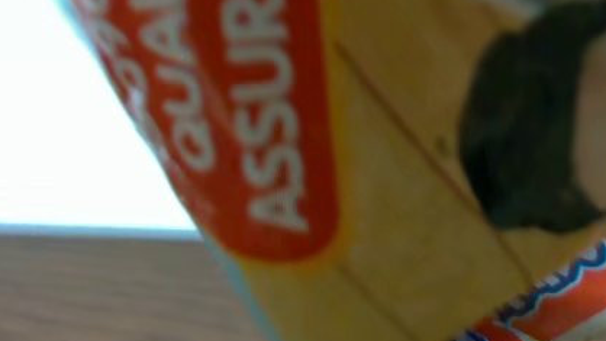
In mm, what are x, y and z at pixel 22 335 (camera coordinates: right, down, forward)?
(-147, 87, 271)

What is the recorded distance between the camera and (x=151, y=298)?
0.277 m

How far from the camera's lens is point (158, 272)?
28.6 cm

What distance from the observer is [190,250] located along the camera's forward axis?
292 mm

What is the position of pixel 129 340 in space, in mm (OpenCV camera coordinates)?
(-90, 89, 263)

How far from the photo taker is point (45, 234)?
30.8cm

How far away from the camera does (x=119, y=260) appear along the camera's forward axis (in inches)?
11.53

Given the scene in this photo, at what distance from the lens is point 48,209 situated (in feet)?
1.004

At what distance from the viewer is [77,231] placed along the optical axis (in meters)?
0.306

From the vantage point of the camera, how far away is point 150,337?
263 mm

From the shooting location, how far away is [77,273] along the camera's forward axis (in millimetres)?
290
